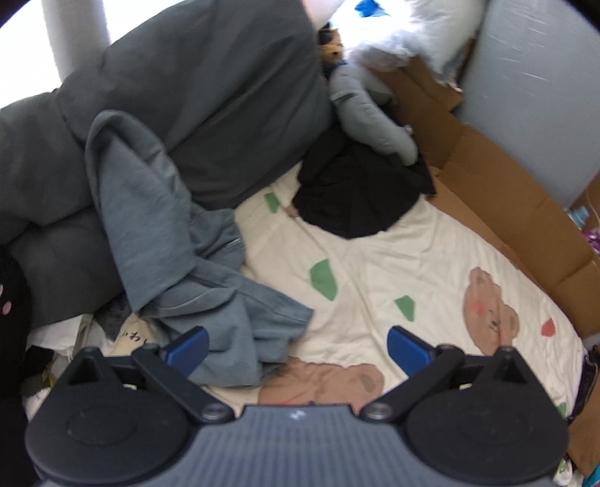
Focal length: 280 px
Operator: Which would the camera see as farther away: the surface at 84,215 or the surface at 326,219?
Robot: The surface at 326,219
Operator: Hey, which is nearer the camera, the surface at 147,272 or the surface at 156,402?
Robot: The surface at 156,402
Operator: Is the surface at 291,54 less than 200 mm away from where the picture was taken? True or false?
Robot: False
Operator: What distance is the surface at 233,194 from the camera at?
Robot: 533 mm
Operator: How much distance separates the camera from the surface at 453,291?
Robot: 545 mm
